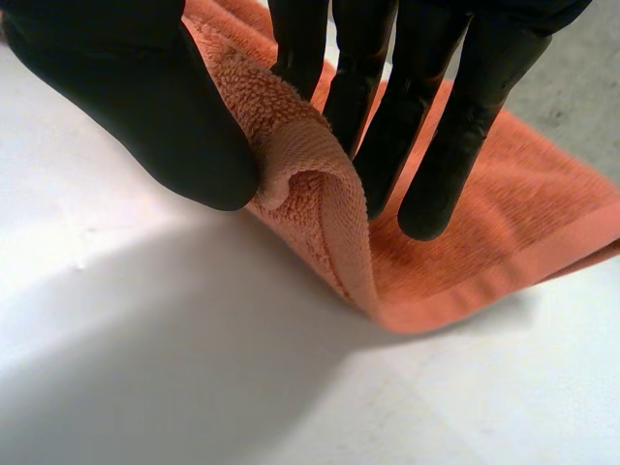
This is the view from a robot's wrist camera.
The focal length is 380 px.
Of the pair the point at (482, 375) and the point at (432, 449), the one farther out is the point at (482, 375).
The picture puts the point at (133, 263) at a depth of 0.14 m.
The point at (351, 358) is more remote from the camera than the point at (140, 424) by 0.05 m.
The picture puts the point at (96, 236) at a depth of 0.14 m.
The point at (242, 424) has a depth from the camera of 0.11 m.
